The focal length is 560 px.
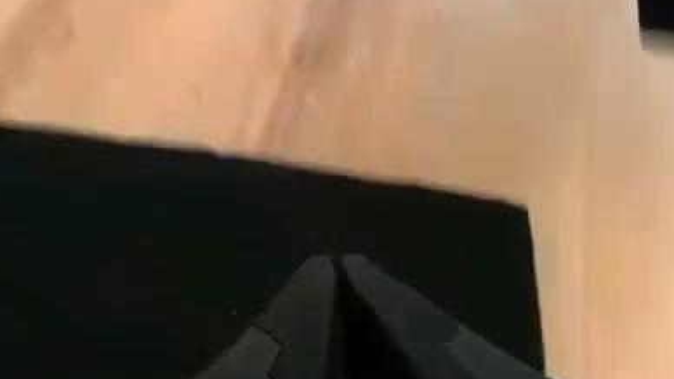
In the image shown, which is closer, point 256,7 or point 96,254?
point 96,254

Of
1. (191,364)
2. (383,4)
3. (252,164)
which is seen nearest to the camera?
(191,364)

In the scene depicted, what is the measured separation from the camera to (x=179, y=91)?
0.204 metres

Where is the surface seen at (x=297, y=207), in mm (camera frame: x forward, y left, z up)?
(191, 14, -6)

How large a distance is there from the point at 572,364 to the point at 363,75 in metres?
0.125

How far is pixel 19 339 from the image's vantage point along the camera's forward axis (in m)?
0.152

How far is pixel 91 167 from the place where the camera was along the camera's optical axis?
180 millimetres

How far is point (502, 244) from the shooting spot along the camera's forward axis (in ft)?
0.664

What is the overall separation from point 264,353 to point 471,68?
19.6cm

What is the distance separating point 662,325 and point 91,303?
18.8 centimetres

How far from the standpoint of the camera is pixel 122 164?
18.3cm

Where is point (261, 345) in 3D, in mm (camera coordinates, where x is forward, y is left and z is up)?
(68, 9, -19)

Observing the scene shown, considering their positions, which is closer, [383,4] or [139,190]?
[139,190]

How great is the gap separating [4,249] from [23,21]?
0.095 meters

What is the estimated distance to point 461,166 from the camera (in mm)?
216

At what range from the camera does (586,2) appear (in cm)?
27.1

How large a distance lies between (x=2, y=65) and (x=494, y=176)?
187mm

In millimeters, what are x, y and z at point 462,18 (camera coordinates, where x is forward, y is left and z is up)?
(250, -53, 74)

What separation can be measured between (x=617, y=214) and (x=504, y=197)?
0.142 ft

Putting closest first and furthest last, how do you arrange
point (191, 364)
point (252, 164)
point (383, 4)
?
point (191, 364) → point (252, 164) → point (383, 4)

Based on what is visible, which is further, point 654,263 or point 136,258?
point 654,263

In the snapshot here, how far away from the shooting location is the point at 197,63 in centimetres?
21.2

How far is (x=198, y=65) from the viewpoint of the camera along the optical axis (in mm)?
211
